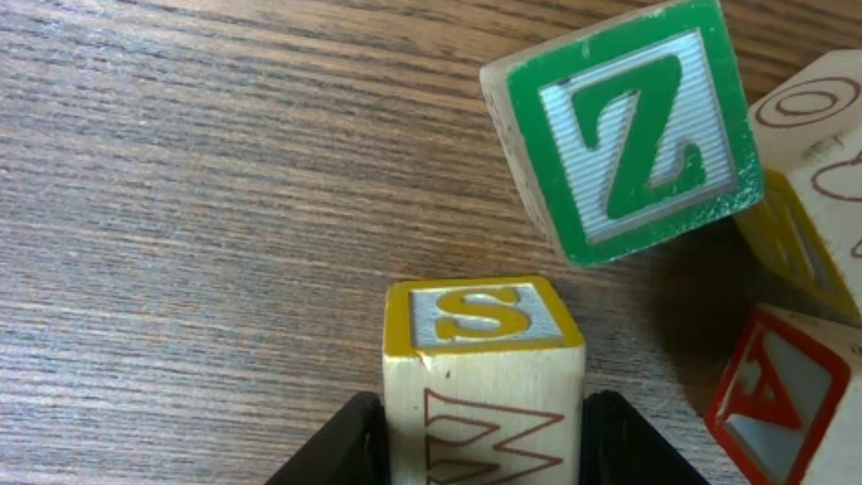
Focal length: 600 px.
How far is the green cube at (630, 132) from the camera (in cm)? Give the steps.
Actual size ≈ 3.1 cm
Opposite edges: (593, 25), (667, 237)
Apparent size = √((667 − 593)² + (237 − 25)²) = 225 px
Depth = focal length × actual size / apparent size = 600 × 3.1 / 225 = 8.3 cm
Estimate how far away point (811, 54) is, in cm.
11.2
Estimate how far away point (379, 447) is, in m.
0.086
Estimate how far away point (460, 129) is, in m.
0.108
